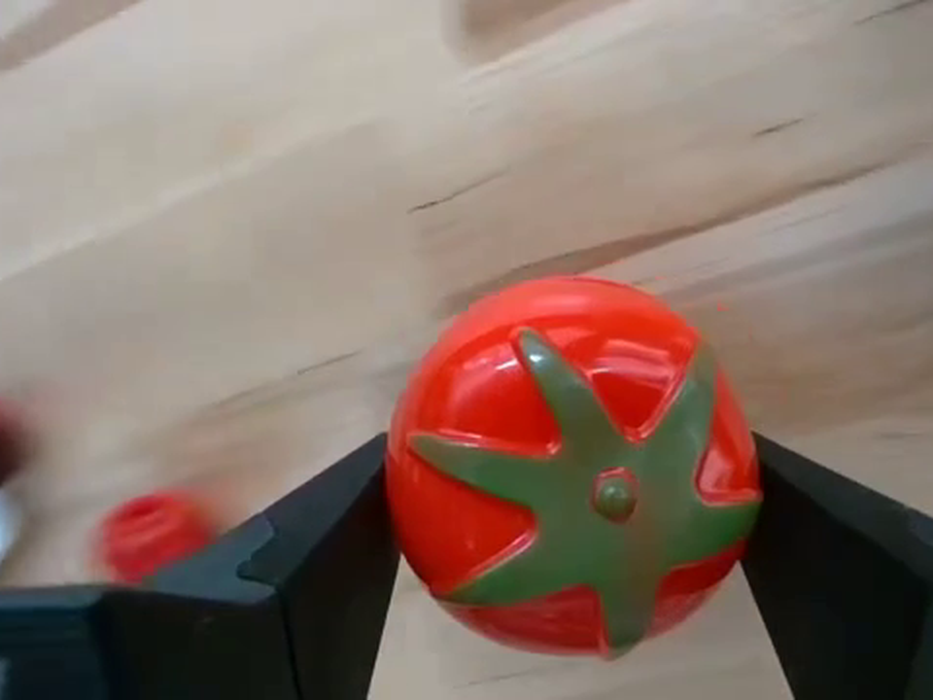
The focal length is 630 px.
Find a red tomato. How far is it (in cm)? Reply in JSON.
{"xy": [574, 465], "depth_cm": 7.8}
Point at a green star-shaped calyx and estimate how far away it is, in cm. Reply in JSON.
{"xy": [609, 487], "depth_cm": 7.7}
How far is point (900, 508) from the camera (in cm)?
7.5
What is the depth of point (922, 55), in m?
0.113
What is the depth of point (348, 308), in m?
0.141
